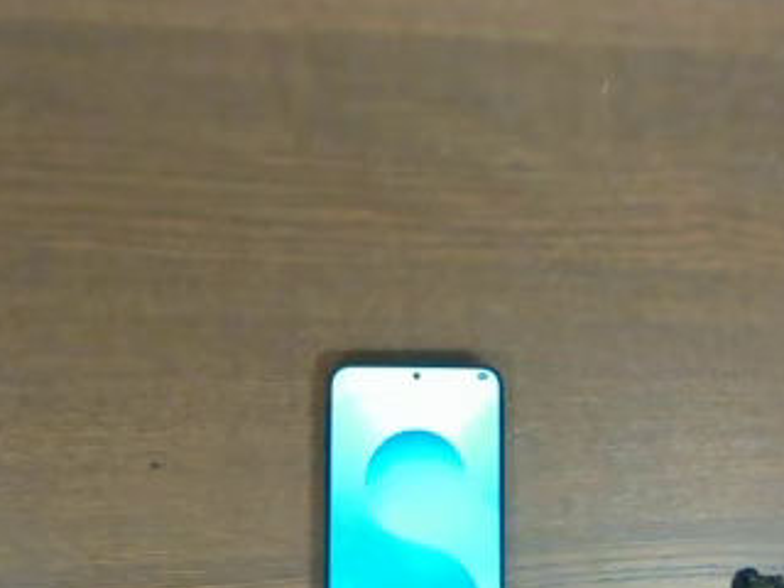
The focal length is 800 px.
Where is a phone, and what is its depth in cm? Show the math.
Location: (415, 586)
Edge pixels: (329, 558), (503, 558)
Size in pixels = 503 - 329 = 174 px
Physical size ~ 7.3 cm
Distance from the camera = focal length * physical size / size in pixels = 800 * 7.3 / 174 = 33.6 cm
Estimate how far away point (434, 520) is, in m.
0.333
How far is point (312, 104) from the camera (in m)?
0.355
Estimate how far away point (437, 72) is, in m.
0.364
